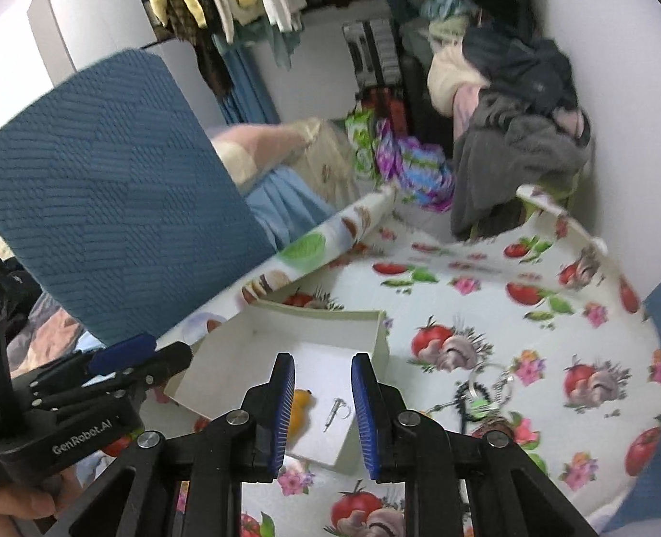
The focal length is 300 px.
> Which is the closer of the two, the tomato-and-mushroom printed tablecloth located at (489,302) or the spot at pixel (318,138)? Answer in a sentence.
Pretty sure it's the tomato-and-mushroom printed tablecloth located at (489,302).
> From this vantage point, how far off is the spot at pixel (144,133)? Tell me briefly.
335 millimetres from the camera.
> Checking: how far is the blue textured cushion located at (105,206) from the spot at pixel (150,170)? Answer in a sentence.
It's about 85 millimetres.
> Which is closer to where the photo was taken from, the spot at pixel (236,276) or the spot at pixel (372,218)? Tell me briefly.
The spot at pixel (236,276), by the look of it.
